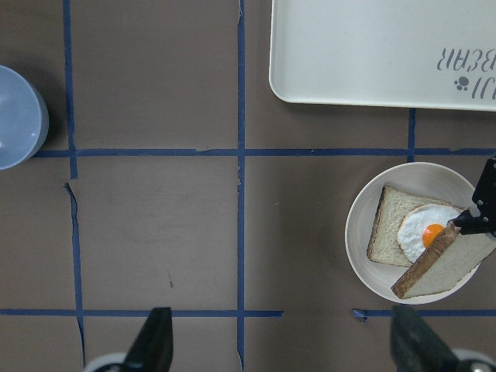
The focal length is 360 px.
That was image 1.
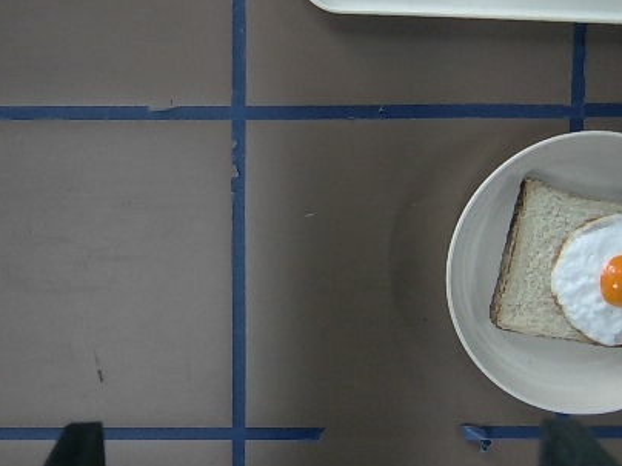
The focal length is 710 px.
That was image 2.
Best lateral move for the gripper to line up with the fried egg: right.
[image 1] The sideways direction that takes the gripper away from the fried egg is left.
